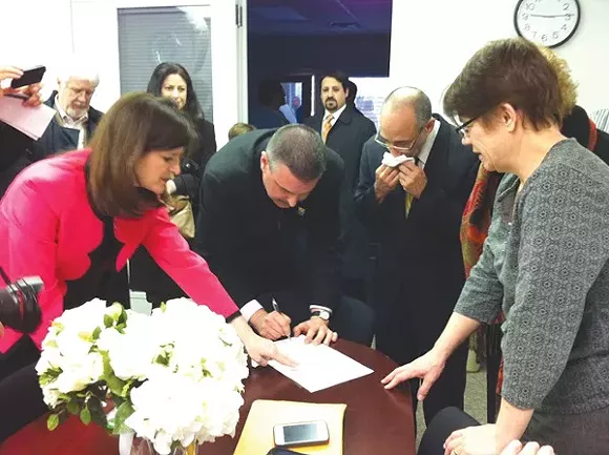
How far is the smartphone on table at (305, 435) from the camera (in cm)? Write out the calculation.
Edge pixels: (273, 436), (328, 431)
Real size ~ 10.9 cm
Apparent size = sqrt((328 - 273)**2 + (436 - 431)**2) = 55 px
Focal length ~ 580 px
Distance = focal length * real size / apparent size = 580 * 10.9 / 55 = 114.9 cm
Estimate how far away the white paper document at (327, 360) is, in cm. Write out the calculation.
Edge pixels: (269, 362), (372, 372)
Real size ~ 26.7 cm
Apparent size = sqrt((372 - 269)**2 + (372 - 362)**2) = 103 px
Distance = focal length * real size / apparent size = 580 * 26.7 / 103 = 150.3 cm
